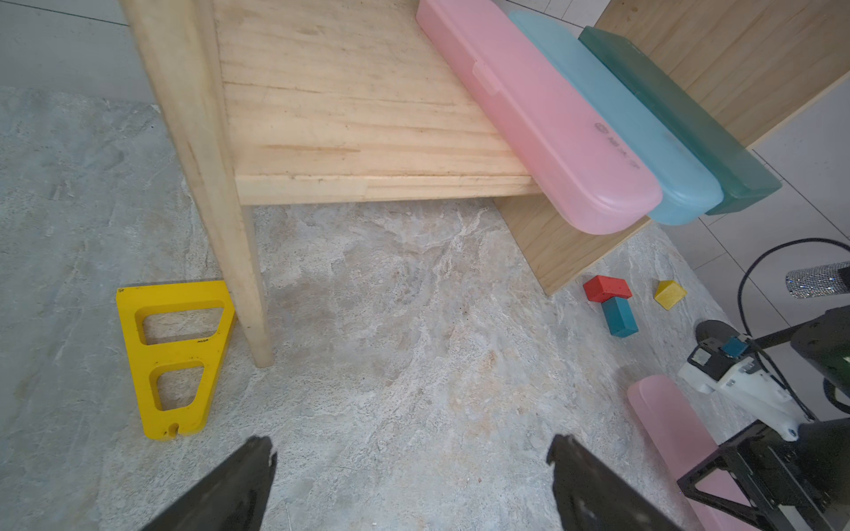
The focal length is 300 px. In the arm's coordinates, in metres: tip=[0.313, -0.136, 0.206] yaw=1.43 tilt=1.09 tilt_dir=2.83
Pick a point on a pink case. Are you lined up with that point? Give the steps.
Pink case: at (594, 179)
Where the gripper would land if lowered vertically: (339, 478)
Error right in the image ≈ 0.090 m
Error up in the image ≈ 0.117 m
Image right, in the arm's axes = (cos(yaw), sin(yaw)) = (cos(1.43), sin(1.43)) = (0.140, 0.990)
Image up, in the arm's axes = (-sin(yaw), cos(yaw)) = (-0.990, 0.140)
Move = error right × image right + error up × image up = 0.090 × (0.140, 0.990) + 0.117 × (-0.990, 0.140) = (-0.103, 0.105) m
New position = tip + move = (0.313, -0.136) + (-0.103, 0.105) = (0.210, -0.031) m
Length of the move = √((-0.103)² + 0.105²) = 0.147 m
Lined up (within 0.02 m)? 0.147 ≥ 0.02, so no
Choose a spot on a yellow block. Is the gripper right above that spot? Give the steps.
Yellow block: at (143, 301)
Where the gripper would land if lowered vertically: (339, 478)
Error right in the image ≈ -0.188 m
Error up in the image ≈ 0.121 m
Image right, in the arm's axes = (cos(yaw), sin(yaw)) = (cos(1.43), sin(1.43)) = (0.140, 0.990)
Image up, in the arm's axes = (-sin(yaw), cos(yaw)) = (-0.990, 0.140)
Move = error right × image right + error up × image up = -0.188 × (0.140, 0.990) + 0.121 × (-0.990, 0.140) = (-0.146, -0.169) m
New position = tip + move = (0.313, -0.136) + (-0.146, -0.169) = (0.167, -0.305) m
Length of the move = √((-0.146)² + (-0.169)²) = 0.223 m
Lined up (within 0.02 m)? 0.223 ≥ 0.02, so no
